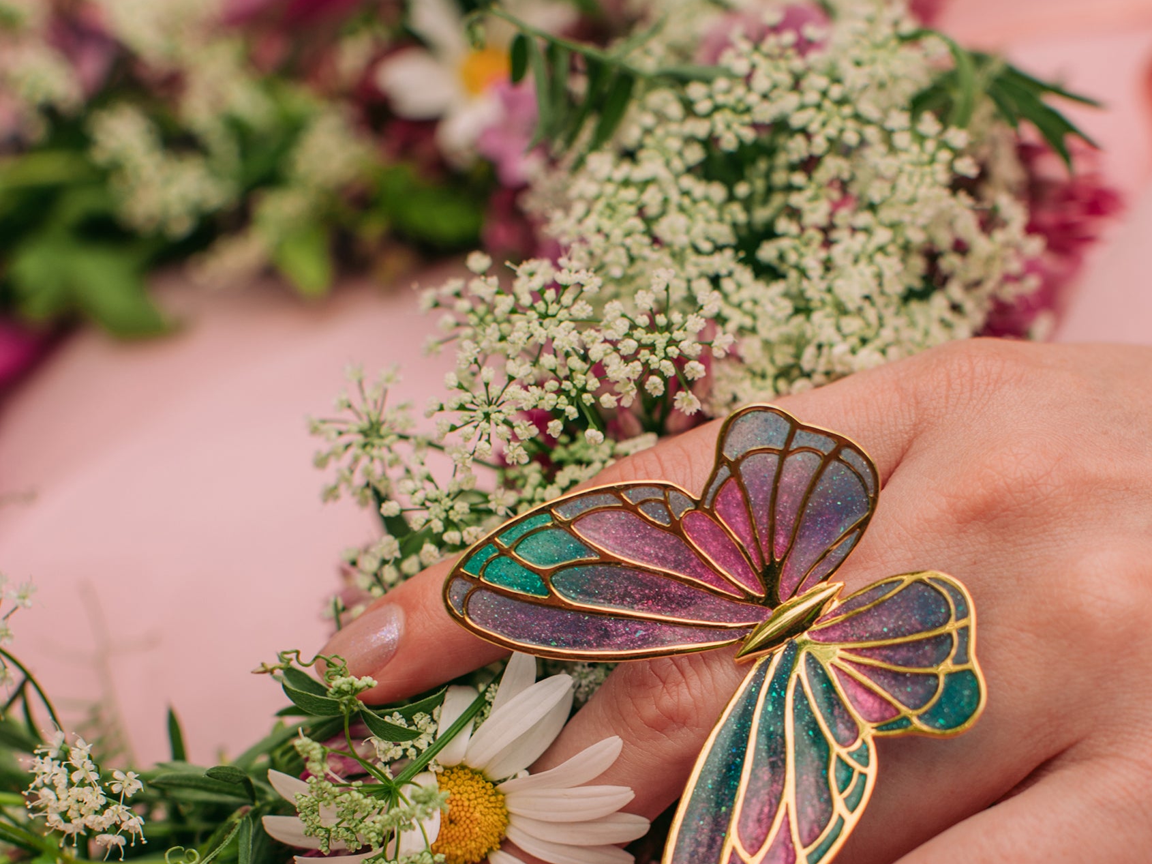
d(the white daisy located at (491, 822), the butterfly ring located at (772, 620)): 45 millimetres
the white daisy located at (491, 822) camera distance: 186 millimetres
